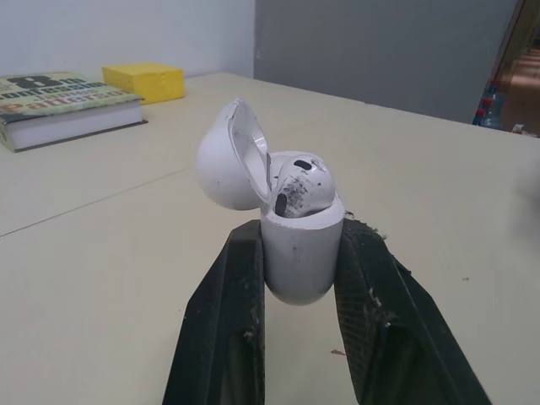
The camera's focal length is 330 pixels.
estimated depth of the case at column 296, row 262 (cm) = 7.6
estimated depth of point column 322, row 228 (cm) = 7.3
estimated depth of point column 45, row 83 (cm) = 48.6
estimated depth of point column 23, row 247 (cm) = 22.6
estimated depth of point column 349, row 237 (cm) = 7.6
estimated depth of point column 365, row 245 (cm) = 7.3
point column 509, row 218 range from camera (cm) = 29.2
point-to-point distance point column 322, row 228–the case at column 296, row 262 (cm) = 1.0
